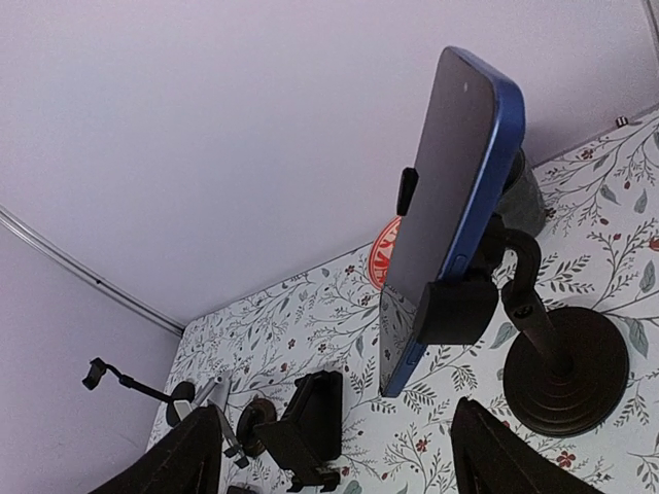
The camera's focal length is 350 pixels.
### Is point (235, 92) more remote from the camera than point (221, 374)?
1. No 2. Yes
1.

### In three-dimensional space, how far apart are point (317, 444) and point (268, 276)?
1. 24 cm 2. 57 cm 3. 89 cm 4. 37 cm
4.

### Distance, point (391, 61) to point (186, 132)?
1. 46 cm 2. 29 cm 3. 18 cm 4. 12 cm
2.

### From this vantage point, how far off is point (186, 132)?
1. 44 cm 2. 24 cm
1.

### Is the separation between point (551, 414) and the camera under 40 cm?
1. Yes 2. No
1.

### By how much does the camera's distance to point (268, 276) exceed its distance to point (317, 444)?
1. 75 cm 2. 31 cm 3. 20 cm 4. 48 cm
2.

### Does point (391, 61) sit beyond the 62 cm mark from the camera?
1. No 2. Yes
1.

